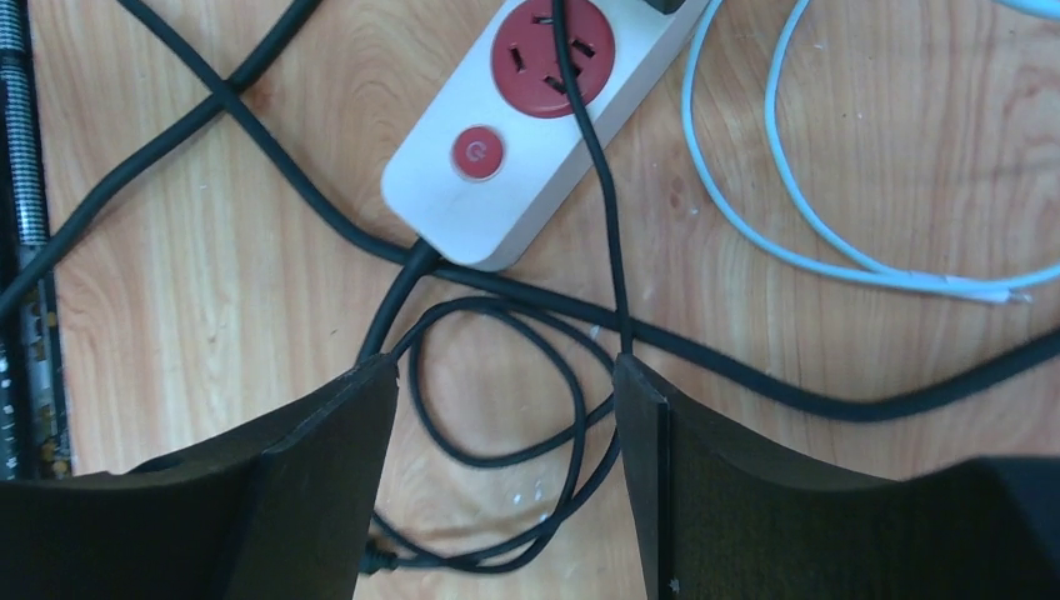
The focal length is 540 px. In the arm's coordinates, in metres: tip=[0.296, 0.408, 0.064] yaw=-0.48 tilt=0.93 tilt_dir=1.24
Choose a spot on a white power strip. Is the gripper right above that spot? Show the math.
White power strip: pixel (484, 171)
Going straight down, the gripper lands at: (530, 357)
Error right in the picture: about -0.008 m
Error up in the picture: about 0.058 m
Picture right, in the arm's axes = (cos(yaw), sin(yaw)) = (cos(-0.48), sin(-0.48)) = (0.887, -0.462)
Picture up, in the arm's axes = (-sin(yaw), cos(yaw)) = (0.462, 0.887)
Move = error right * picture right + error up * picture up = -0.008 * (0.887, -0.462) + 0.058 * (0.462, 0.887) = (0.020, 0.055) m
Target = tip + move = (0.296, 0.408) + (0.020, 0.055) = (0.316, 0.463) m
Length of the move = sqrt(0.020^2 + 0.055^2) = 0.059 m
Lined up (within 0.02 m)? 0.059 >= 0.02, so no
